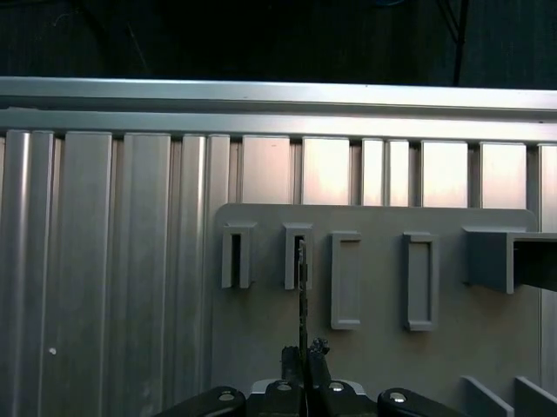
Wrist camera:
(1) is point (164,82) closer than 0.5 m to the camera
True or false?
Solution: true
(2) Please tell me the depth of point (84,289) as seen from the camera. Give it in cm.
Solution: 22.3 cm
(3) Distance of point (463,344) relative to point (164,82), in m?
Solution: 0.258 m
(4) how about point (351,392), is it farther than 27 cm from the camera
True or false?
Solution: false
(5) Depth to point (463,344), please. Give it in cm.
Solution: 21.7 cm
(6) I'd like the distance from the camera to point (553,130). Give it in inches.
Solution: 9.0 in
